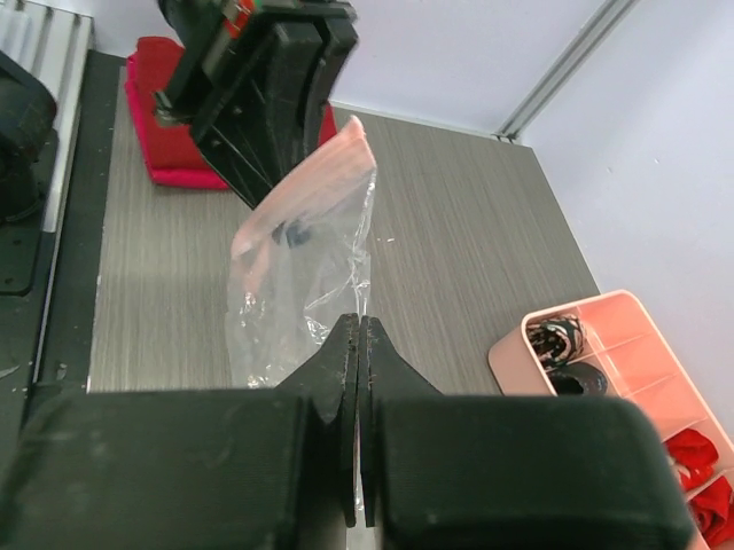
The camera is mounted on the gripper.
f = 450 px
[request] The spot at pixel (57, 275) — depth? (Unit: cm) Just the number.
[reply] 42.0
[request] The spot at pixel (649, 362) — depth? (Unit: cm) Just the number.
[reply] 59.5
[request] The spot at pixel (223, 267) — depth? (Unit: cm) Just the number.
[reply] 47.9
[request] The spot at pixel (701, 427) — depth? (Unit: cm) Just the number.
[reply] 55.0
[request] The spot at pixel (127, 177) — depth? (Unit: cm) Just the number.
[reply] 48.9
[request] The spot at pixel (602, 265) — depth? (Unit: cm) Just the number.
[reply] 72.1
